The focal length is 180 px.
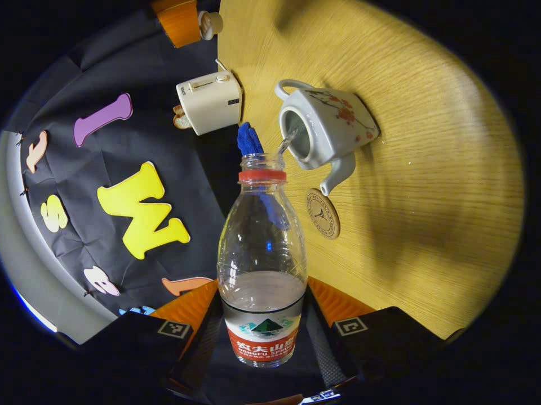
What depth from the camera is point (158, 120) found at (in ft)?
1.524

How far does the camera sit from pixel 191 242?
0.579 m

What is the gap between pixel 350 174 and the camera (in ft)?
0.449

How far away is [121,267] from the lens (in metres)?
0.536

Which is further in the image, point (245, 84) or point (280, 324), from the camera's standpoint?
point (245, 84)

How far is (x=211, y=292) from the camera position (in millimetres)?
105

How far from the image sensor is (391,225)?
152mm

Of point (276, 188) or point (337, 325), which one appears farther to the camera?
point (276, 188)

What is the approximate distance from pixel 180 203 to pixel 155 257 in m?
0.281

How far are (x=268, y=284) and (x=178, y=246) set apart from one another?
60.4 centimetres

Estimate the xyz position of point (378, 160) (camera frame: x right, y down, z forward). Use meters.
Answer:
(0.101, -0.045, 0.140)

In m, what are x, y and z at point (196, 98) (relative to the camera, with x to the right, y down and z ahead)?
(-0.197, -0.326, 0.379)

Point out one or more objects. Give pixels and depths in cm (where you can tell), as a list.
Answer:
- open white ceramic teapot [324,128]: 10.1 cm
- clear plastic water bottle [262,264]
- round cork coaster [323,214]
- wooden bench [429,214]

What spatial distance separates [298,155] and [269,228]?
78 millimetres

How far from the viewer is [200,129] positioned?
48.8 cm

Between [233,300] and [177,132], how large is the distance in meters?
0.605

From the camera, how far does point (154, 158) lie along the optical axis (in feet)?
1.633

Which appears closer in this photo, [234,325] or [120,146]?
[234,325]
